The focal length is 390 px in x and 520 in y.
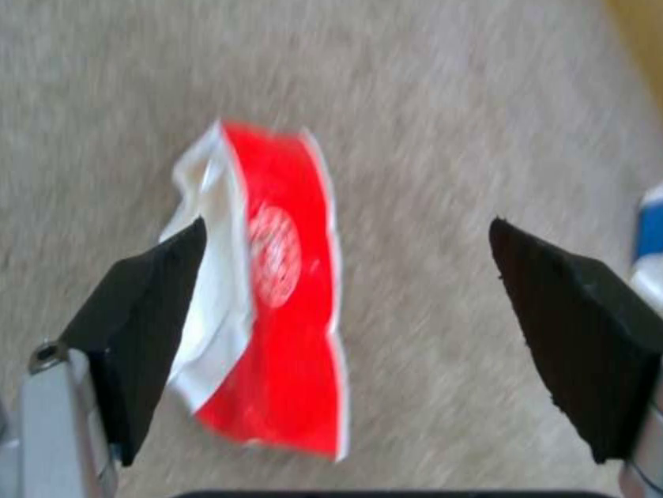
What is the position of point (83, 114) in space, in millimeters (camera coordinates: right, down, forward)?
(-126, -51, 186)

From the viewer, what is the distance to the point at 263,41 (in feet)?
0.82

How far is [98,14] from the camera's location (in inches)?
7.86

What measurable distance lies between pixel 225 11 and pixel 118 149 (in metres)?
0.10

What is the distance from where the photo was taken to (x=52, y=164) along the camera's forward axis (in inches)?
6.87

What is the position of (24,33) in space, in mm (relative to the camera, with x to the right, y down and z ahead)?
(-152, -80, 180)

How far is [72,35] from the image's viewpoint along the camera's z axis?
7.51 inches

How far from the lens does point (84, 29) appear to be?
195 mm

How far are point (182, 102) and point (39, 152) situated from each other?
0.07 m

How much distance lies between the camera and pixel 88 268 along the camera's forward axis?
17.4 centimetres

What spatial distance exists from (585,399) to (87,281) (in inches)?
7.56

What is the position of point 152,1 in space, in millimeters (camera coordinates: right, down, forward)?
(-106, -109, 217)

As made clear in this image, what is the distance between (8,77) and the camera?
0.17m

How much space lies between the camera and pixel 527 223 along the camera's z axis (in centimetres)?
34.7

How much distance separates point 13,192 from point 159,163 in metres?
0.06

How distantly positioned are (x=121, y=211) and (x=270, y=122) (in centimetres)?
9.7

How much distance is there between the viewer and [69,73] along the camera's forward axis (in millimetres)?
187

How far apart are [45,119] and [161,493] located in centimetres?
14.5

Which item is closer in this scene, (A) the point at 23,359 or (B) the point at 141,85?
(A) the point at 23,359
